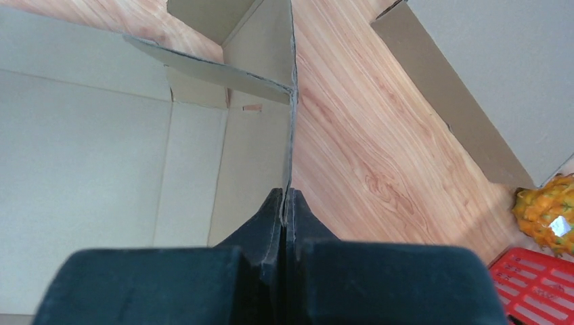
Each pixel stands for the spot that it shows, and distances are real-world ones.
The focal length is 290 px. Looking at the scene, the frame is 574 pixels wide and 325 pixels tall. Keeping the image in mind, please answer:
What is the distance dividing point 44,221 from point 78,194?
44mm

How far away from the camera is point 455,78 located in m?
0.294

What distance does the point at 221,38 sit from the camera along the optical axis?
0.295 m

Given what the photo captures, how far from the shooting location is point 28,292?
30.7 cm

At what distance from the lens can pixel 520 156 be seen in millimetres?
311

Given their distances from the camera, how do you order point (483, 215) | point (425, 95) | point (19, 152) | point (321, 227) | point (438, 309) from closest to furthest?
1. point (438, 309)
2. point (321, 227)
3. point (19, 152)
4. point (425, 95)
5. point (483, 215)

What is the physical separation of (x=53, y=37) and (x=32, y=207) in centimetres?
17.4

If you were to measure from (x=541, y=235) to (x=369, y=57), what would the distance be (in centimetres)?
29.5

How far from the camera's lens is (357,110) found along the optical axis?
342mm

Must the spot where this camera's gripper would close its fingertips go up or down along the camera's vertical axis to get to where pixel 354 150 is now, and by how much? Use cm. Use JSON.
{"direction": "up", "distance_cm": 3.0}

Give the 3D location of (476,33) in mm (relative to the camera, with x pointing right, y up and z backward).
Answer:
(192, 127, -287)

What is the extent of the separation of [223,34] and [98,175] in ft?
0.644

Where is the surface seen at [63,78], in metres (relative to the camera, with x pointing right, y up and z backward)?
(-0.222, 0.083, -0.289)

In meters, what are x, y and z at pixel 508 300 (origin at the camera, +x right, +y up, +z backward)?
(0.264, -0.164, -0.338)

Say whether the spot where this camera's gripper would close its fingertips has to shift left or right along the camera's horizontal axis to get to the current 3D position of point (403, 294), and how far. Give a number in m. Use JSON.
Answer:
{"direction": "right", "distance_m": 0.019}

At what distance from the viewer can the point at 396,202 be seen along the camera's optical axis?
1.194 ft

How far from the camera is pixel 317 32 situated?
32.4cm

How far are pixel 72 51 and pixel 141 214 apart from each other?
7.09 inches

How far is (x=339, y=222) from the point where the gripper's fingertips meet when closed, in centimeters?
22.6

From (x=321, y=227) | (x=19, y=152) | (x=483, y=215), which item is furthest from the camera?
(x=483, y=215)

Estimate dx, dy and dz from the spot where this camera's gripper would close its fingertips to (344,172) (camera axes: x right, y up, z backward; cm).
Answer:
(7.8, 0.4, -19.9)

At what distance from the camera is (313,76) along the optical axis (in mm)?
329

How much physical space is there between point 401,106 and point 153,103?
11.10 inches

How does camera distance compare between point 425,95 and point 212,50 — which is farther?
point 425,95

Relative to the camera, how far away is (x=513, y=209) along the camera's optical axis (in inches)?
14.93

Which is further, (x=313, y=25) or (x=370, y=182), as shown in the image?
(x=370, y=182)

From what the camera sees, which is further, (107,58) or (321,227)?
(107,58)
